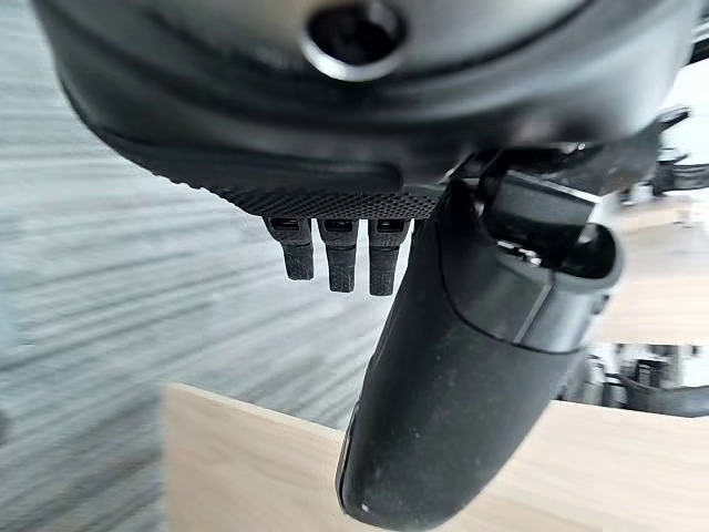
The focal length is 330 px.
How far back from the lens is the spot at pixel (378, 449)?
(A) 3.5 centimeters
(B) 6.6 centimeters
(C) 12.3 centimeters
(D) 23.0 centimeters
(B)
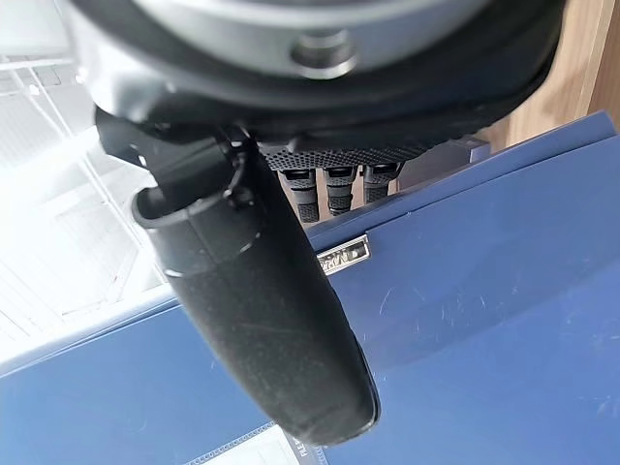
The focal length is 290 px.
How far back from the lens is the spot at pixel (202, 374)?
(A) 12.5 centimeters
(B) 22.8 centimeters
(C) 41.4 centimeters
(A)
